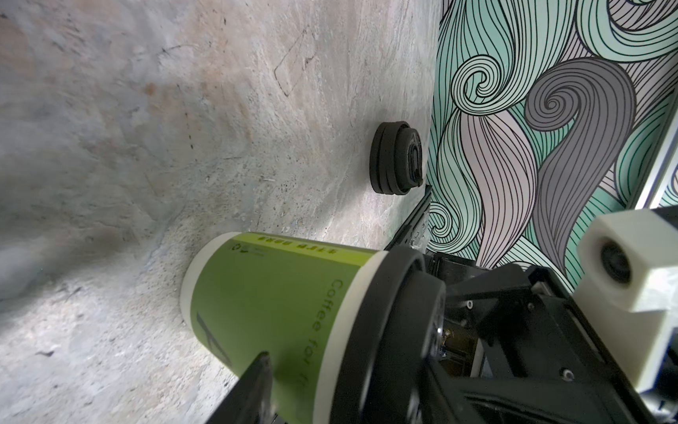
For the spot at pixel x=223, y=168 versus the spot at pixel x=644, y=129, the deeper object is the spot at pixel x=644, y=129.
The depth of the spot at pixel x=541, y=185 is 23.4 inches.
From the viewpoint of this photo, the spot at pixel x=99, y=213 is 4.2 inches away.
